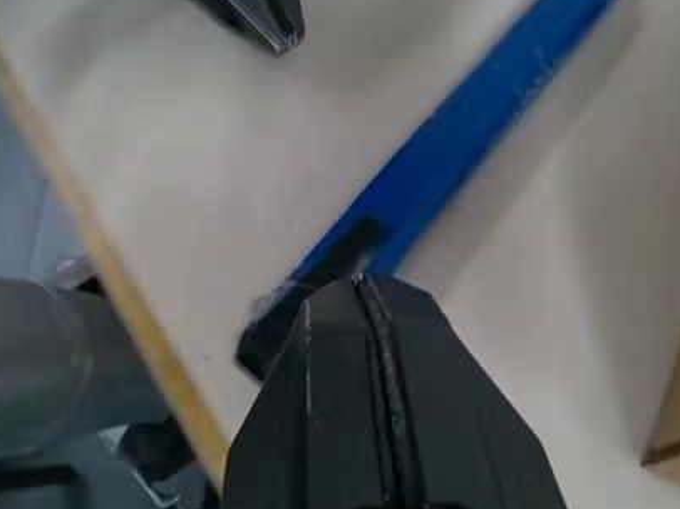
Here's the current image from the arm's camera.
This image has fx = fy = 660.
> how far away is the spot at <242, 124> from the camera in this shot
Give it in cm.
16.4 centimeters
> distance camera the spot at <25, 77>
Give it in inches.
7.1 inches
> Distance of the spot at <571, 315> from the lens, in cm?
13.5 centimeters
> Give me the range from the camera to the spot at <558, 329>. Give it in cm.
13.4 centimeters
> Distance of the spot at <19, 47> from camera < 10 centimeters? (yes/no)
no
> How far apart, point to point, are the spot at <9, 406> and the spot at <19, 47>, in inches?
8.8 inches
